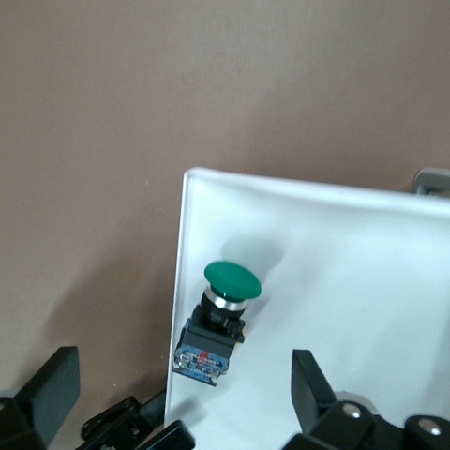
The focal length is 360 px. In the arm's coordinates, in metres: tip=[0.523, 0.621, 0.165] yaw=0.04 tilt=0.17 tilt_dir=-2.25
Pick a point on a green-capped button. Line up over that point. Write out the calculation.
Green-capped button: pixel (233, 283)
Spot straight below the gripper: (207, 290)
Offset right in the image ≈ 0.017 m
Offset up in the image ≈ 0.004 m
Image right, in the arm's axes = (cos(yaw), sin(yaw)) = (cos(0.04), sin(0.04)) = (0.999, 0.040)
Image up, in the arm's axes = (-sin(yaw), cos(yaw)) = (-0.040, 0.999)
Move = offset right · image right + offset up · image up = 0.017 · (0.999, 0.040) + 0.004 · (-0.040, 0.999) = (0.017, 0.005) m
New position = tip + move = (0.523, 0.621) + (0.017, 0.005) = (0.540, 0.626) m
Distance to move = √(0.017² + 0.005²) = 0.018 m
Lined up before the move (within 0.02 m)? 0.018 < 0.02, so yes
